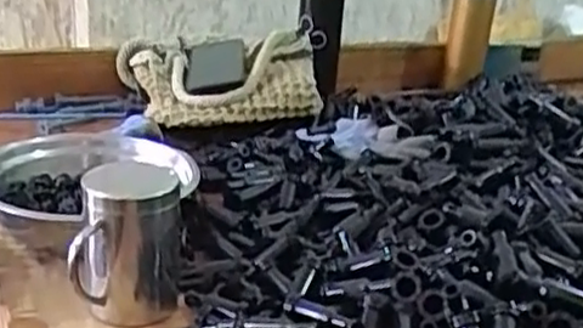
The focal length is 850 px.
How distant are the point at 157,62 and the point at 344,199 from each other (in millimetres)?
397

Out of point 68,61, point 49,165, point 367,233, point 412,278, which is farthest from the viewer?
point 68,61

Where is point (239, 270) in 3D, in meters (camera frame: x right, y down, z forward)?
(-0.046, 0.094, 0.744)

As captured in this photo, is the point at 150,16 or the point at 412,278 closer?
the point at 412,278

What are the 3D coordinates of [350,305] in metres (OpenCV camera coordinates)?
(0.046, 0.111, 0.666)

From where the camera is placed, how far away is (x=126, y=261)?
0.72 meters

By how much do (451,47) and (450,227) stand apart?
2.011ft

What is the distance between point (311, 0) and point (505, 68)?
381 mm

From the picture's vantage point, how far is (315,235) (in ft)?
2.62

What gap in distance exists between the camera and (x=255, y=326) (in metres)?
0.64

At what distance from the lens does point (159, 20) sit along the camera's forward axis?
2870 mm

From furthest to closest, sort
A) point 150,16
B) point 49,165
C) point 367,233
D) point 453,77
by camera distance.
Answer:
1. point 150,16
2. point 453,77
3. point 49,165
4. point 367,233

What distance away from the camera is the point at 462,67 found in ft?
4.40

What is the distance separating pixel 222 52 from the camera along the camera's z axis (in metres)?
1.14

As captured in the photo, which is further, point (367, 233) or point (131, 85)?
point (131, 85)

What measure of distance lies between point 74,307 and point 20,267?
0.08 metres

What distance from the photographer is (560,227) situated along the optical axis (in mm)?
716

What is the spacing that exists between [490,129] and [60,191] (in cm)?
46.4

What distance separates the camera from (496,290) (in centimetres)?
63.4

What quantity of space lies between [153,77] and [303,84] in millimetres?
204

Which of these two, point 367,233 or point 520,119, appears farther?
point 520,119

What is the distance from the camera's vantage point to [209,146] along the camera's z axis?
1.00 metres

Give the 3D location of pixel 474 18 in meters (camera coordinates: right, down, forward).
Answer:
(0.272, -0.216, 1.300)
